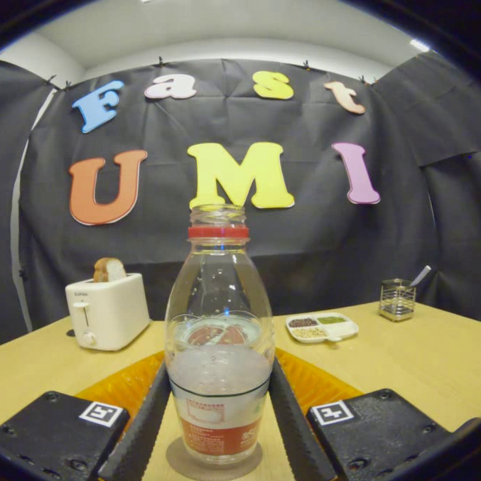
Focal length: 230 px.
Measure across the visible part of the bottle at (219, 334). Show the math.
True size ≈ 5.3 cm
Edge pixels: (165, 334), (273, 334)
Apparent size = 273 − 165 = 108 px
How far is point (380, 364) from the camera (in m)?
0.258
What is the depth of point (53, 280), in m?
0.711
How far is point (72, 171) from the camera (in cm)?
70.5
